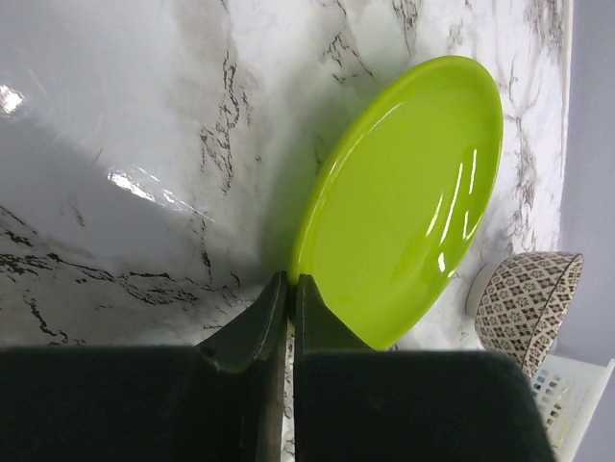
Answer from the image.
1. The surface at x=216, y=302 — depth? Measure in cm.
13.9 cm
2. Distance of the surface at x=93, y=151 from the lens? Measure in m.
0.096 m
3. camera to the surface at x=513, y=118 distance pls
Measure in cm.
27.7 cm
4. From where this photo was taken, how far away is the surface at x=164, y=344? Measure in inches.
5.1 in
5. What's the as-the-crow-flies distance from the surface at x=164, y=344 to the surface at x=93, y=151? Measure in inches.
2.7 in
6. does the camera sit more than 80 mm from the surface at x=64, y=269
Yes
